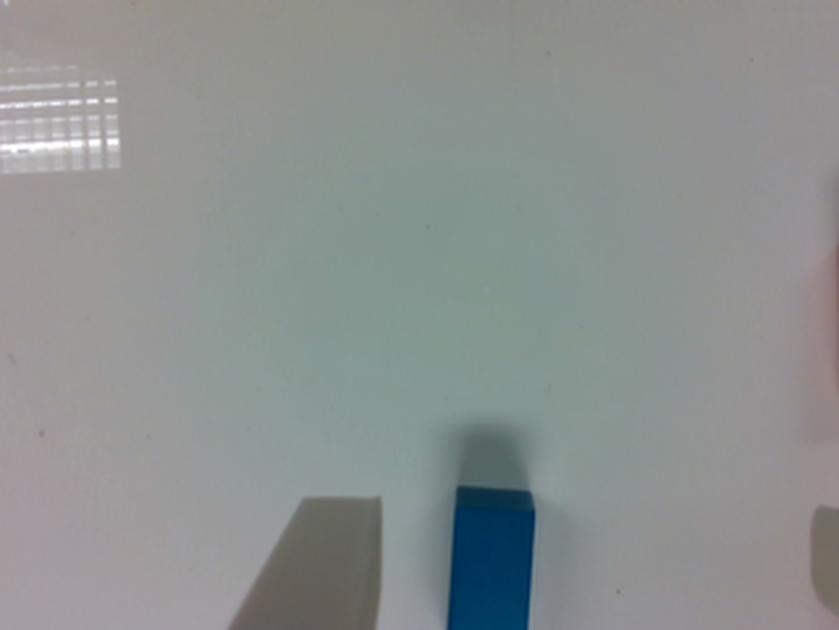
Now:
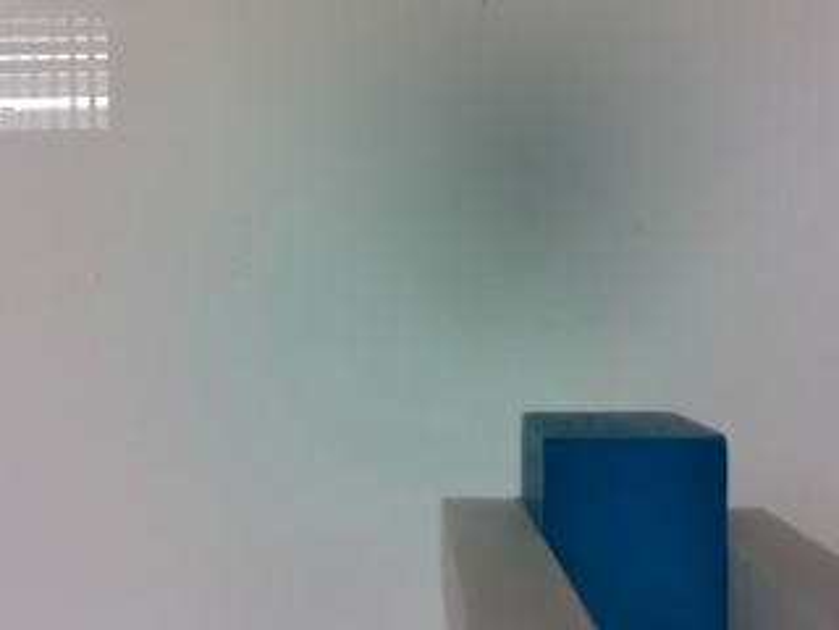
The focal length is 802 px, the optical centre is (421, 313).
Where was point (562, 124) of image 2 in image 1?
[489, 312]
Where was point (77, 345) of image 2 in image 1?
[134, 486]
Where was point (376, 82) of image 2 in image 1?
[350, 286]
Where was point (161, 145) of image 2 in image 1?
[192, 337]
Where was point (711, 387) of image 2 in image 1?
[608, 503]
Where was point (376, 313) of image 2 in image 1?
[355, 456]
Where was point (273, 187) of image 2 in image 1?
[276, 365]
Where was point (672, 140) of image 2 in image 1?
[571, 322]
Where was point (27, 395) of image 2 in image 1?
[98, 525]
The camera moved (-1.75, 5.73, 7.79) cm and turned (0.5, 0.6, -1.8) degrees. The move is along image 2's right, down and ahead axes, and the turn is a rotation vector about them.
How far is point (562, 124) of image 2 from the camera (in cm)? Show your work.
Same point in image 1: (489, 312)
Lens distortion: small
Corrected for the turn = (489, 312) rotated by (-0.5, -0.6, 1.8) degrees = (480, 321)
Shift in y = 321 - 124 = 197 px
Pixels from centre = 321 - 313 = 8 px
Depth = (focal length * move down - pixels from centre * move ahead) / shift = (802 * 5.73 - 8 * 7.79) / 197 = (4595.46 - 62.32) / 197 = 4533.14 / 197 = 23.0 cm
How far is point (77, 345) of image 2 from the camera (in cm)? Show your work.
Same point in image 1: (134, 486)
Lens distortion: small
Corrected for the turn = (134, 486) rotated by (-0.5, -0.6, 1.8) degrees = (118, 485)
Shift in y = 485 - 345 = 140 px
Pixels from centre = 485 - 313 = 172 px
Depth = (focal length * move down - pixels from centre * move ahead) / shift = (802 * 5.73 - 172 * 7.79) / 140 = (4595.46 - 1339.88) / 140 = 3255.58 / 140 = 23.3 cm
